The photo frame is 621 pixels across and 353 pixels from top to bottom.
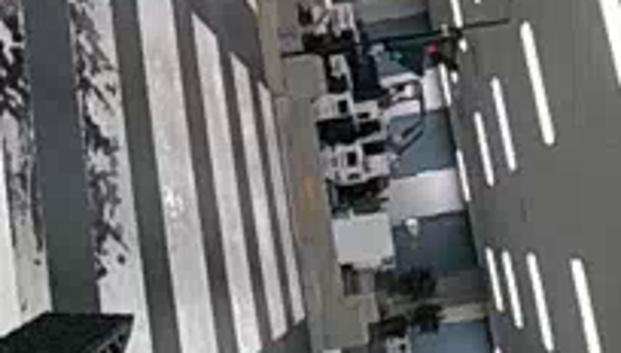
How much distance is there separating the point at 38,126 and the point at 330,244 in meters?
5.507

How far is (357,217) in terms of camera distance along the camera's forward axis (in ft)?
29.427

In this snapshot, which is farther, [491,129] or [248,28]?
[491,129]

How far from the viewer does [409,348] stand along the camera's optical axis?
47.979 ft

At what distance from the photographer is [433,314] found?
14531 millimetres

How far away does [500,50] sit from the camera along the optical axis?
7.874m

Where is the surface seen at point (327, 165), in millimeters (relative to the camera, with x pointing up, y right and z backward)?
(156, 258, -9363)

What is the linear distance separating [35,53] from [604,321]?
5085mm

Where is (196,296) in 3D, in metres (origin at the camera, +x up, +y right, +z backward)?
(-0.614, -0.575, -3.477)

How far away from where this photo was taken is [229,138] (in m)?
4.749

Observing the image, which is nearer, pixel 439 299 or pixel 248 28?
pixel 248 28

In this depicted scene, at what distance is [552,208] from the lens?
22.300ft

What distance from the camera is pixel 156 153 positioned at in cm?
329.6

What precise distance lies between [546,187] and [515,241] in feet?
8.583

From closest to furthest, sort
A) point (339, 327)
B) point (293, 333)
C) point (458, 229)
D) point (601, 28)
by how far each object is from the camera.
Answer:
point (601, 28)
point (293, 333)
point (339, 327)
point (458, 229)

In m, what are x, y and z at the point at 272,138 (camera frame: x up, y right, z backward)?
(0.367, -0.346, -6.353)

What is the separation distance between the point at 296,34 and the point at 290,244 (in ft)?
7.583

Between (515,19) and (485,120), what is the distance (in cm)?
330.4

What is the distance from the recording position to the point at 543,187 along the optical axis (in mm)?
7053

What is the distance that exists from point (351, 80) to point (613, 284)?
17.193 feet

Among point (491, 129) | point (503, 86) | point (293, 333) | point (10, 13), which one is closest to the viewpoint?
point (10, 13)

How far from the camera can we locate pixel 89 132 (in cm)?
262.1

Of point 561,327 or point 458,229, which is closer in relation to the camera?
point 561,327
